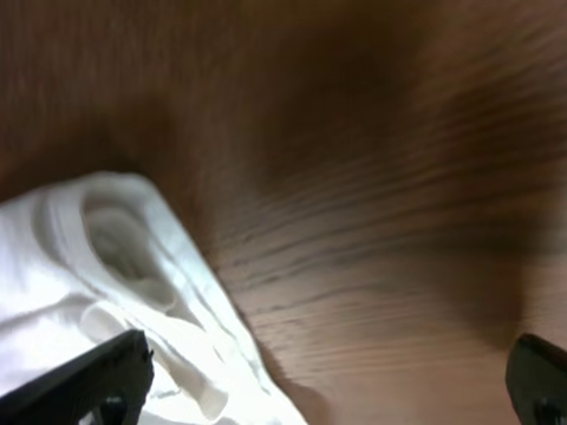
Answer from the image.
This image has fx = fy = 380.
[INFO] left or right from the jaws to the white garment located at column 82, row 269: left
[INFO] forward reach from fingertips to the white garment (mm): 35
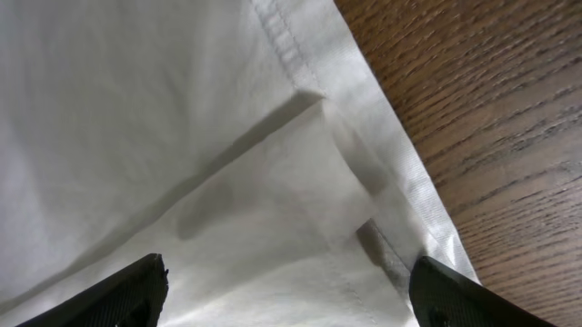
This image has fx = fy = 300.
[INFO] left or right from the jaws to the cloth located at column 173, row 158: left
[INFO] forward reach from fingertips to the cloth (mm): 32
